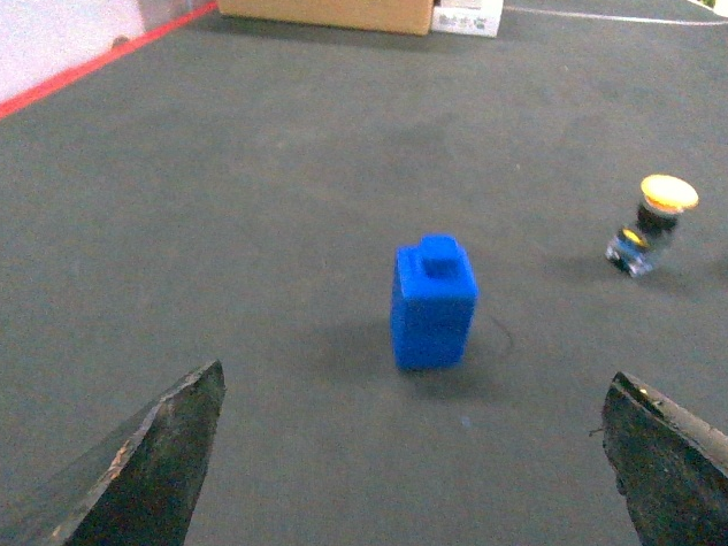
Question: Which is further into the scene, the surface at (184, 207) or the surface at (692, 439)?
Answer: surface at (184, 207)

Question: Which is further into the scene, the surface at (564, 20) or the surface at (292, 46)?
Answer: surface at (564, 20)

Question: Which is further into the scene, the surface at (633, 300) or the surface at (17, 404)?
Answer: surface at (633, 300)

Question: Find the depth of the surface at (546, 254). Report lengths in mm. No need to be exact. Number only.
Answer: 424

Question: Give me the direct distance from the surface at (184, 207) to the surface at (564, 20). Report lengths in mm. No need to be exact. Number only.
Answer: 1112

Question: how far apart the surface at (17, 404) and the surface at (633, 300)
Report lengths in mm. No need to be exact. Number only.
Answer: 454

